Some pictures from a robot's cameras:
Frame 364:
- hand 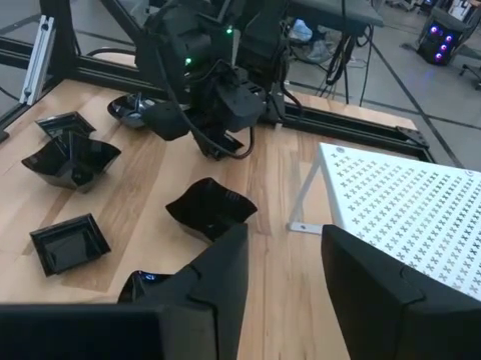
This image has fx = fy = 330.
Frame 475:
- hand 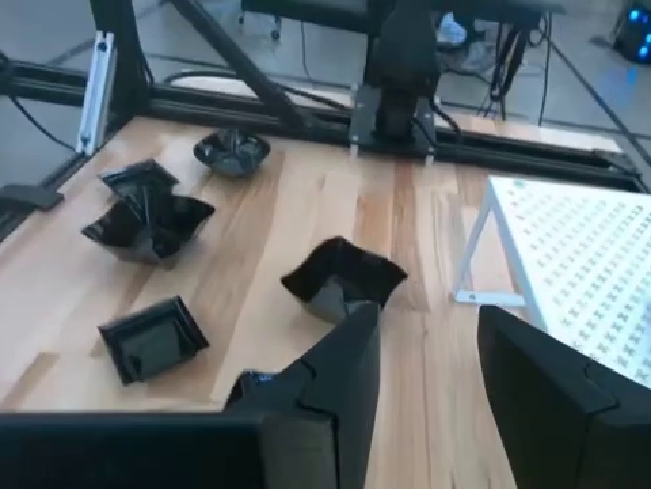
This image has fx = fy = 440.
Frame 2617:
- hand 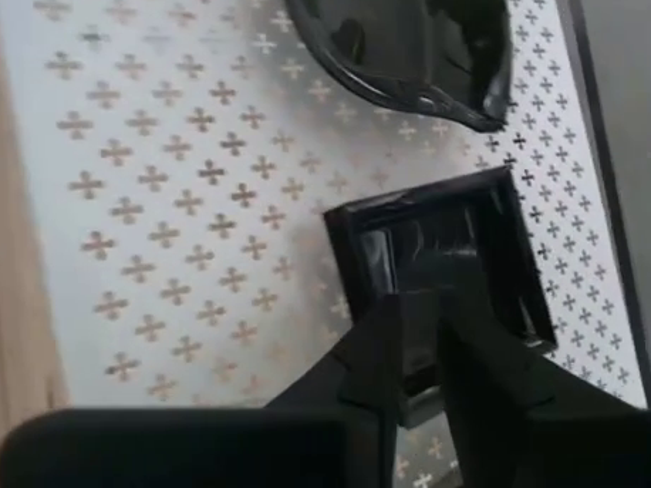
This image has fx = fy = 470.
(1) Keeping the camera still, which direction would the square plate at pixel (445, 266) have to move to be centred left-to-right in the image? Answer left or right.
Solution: left
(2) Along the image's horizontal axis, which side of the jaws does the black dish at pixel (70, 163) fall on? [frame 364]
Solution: left
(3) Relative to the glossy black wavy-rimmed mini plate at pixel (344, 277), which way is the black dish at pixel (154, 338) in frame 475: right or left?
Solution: left
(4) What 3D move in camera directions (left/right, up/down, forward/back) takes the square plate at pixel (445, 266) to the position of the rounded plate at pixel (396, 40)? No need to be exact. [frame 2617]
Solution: left 0.02 m; up 0.07 m; forward 0.01 m
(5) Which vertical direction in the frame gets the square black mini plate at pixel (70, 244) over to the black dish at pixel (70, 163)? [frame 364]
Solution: up
